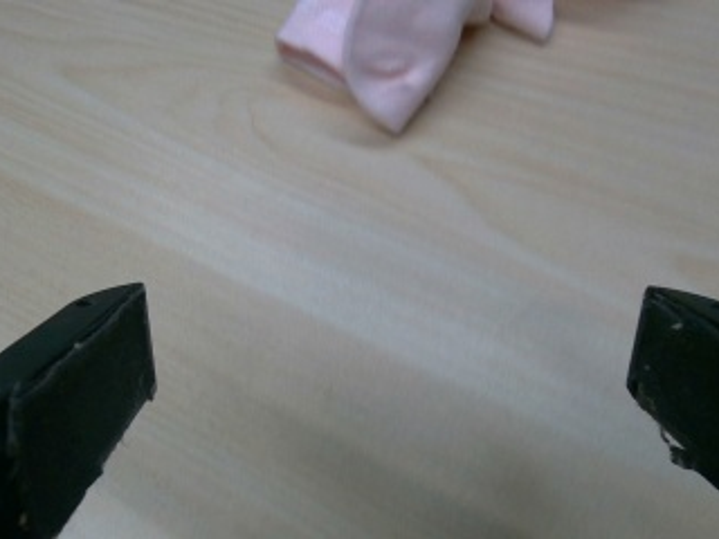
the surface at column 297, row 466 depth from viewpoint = 0.125 m.
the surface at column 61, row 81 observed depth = 0.202 m.
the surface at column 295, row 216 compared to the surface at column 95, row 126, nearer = The surface at column 295, row 216.
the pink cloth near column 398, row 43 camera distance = 0.166 m.
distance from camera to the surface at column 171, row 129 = 0.186 m.
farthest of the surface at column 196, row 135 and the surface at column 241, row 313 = The surface at column 196, row 135.
